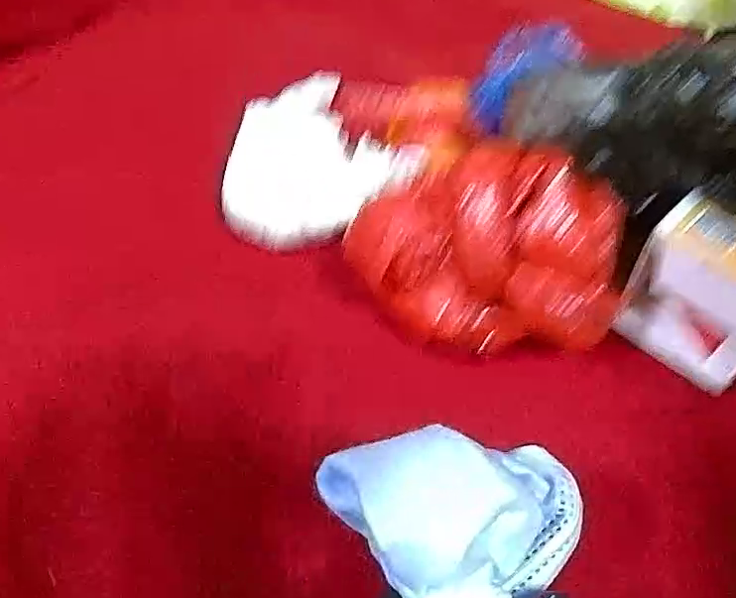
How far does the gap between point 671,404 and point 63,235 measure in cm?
23.6

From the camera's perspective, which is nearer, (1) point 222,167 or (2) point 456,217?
(2) point 456,217

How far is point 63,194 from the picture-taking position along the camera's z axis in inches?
9.77

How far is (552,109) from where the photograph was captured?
160 millimetres

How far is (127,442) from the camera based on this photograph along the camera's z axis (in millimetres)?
163

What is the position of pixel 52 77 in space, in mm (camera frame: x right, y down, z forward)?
(-208, -157, 346)

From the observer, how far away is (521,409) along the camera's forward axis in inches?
6.89

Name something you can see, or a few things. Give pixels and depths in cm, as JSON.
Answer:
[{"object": "crumpled face mask", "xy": [459, 519], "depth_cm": 9.9}]

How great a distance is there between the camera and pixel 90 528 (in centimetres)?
14.4

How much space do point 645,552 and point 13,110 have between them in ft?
1.28

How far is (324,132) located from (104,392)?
0.387 ft

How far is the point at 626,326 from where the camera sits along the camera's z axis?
0.19m

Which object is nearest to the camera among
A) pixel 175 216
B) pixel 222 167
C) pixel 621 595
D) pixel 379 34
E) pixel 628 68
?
pixel 621 595

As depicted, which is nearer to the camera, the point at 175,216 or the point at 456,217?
the point at 456,217

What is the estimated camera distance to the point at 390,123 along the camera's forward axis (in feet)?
0.73

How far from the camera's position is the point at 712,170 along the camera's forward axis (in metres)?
0.15

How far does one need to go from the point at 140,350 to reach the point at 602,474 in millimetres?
147

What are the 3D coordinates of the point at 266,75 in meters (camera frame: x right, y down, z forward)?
(-0.061, -0.131, 0.334)
